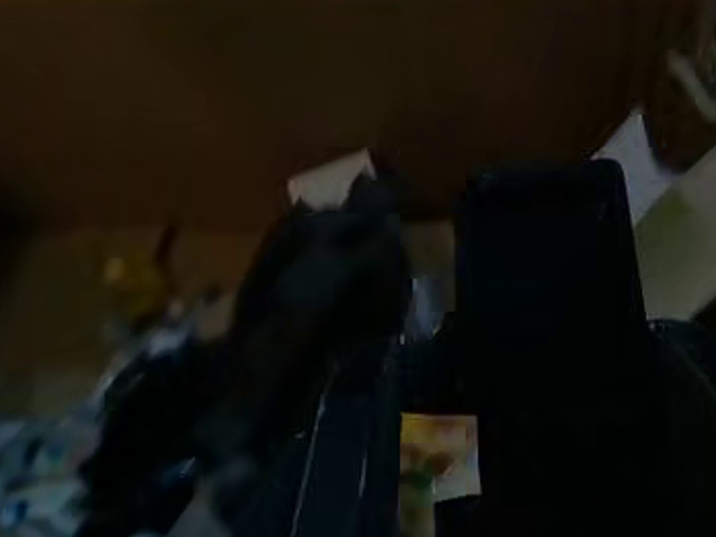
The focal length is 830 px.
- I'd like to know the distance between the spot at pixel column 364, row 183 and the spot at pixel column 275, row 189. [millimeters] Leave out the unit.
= 135
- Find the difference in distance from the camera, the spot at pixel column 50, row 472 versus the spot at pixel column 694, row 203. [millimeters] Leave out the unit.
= 145
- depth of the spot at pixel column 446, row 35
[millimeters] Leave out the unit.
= 407
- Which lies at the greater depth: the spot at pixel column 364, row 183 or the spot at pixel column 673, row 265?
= spot at pixel column 364, row 183
